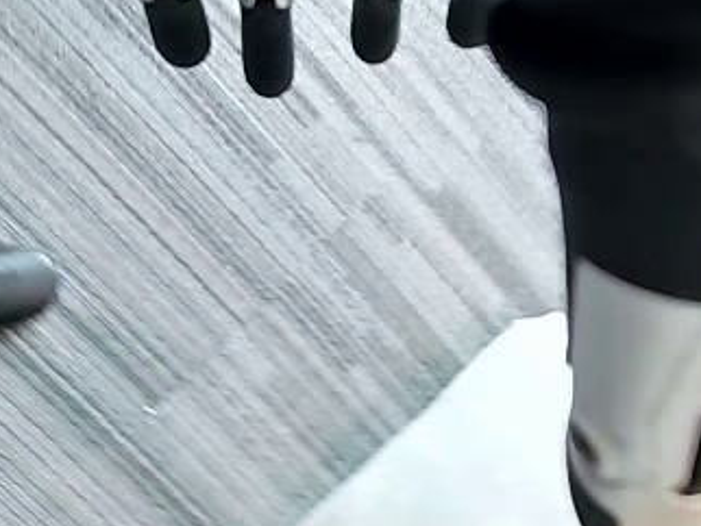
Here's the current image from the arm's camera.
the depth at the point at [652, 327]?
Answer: 7.2 cm
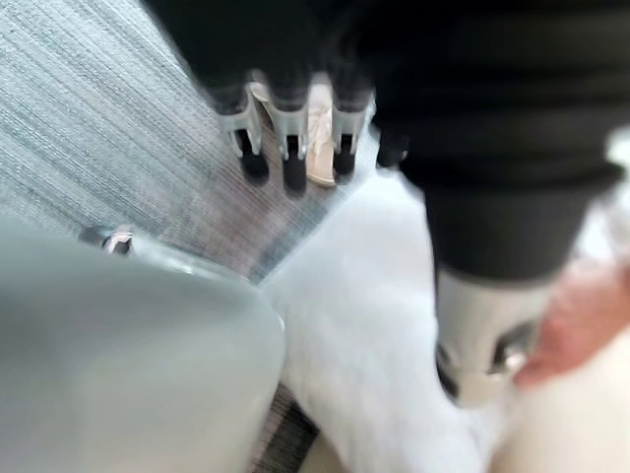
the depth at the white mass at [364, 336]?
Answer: 28.5 cm
